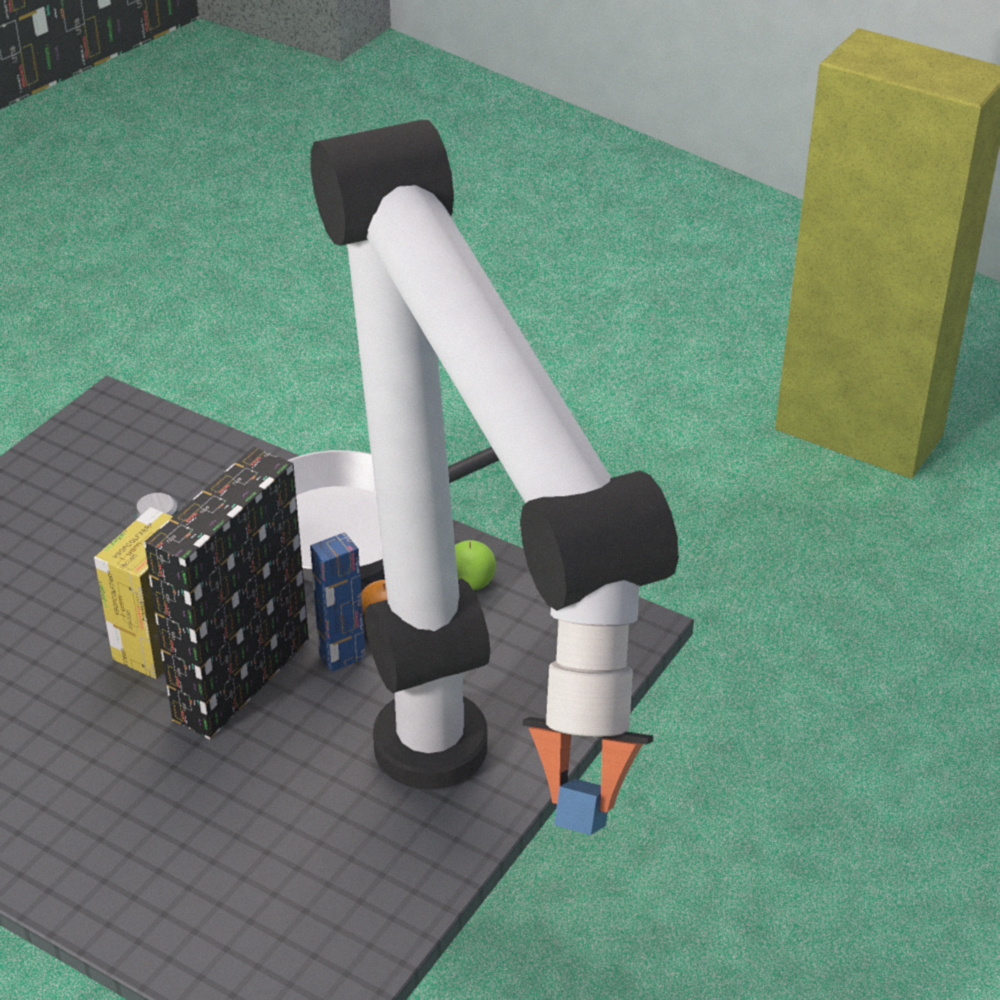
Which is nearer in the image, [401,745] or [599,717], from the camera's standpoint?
[599,717]

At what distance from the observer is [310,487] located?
256.6cm

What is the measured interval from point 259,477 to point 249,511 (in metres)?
0.047

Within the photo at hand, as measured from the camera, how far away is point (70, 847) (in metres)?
2.103

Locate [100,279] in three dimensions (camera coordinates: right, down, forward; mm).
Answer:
(-894, -493, 4247)

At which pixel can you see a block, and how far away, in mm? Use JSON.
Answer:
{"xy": [580, 807], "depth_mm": 1705}

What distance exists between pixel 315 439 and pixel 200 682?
167.9 centimetres

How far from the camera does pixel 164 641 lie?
7.077ft

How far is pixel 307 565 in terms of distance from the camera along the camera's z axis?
245.1 centimetres

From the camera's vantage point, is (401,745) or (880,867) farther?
(880,867)

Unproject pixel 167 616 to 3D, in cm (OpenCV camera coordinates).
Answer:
(-37.2, 13.0, 212.4)

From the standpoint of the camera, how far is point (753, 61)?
173.47 inches

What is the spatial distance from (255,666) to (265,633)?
0.042 meters

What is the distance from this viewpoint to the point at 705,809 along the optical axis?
3079 millimetres

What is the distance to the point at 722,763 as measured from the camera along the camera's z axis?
315.4 cm

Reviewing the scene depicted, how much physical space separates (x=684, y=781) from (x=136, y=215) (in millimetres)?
2093

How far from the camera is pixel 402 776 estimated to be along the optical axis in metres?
2.160

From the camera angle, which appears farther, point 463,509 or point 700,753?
point 463,509
